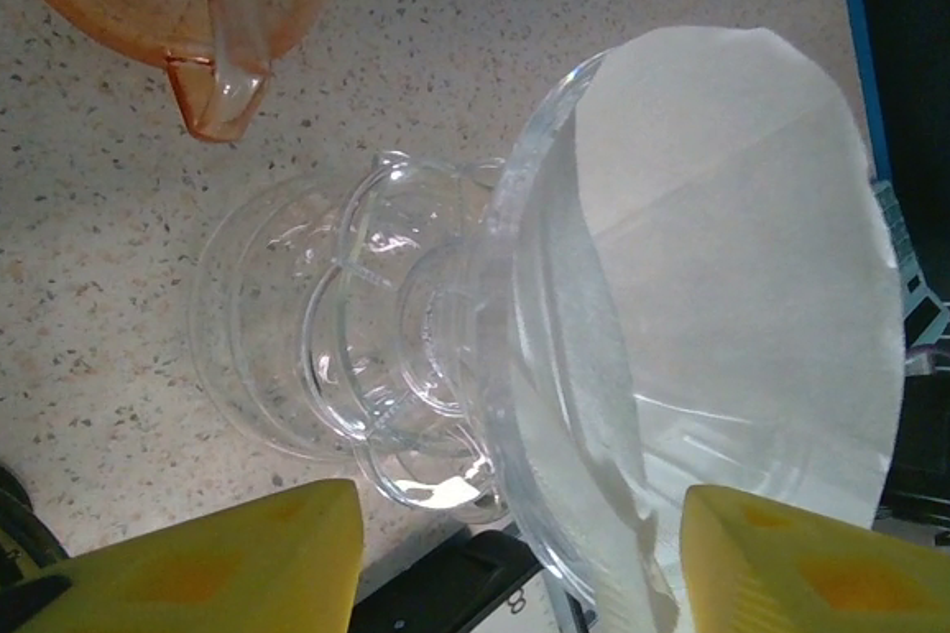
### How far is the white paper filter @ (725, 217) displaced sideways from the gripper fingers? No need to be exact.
4 centimetres right

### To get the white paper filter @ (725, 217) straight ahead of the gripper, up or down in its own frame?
Up

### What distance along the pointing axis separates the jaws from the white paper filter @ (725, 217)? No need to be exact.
Around 6 centimetres

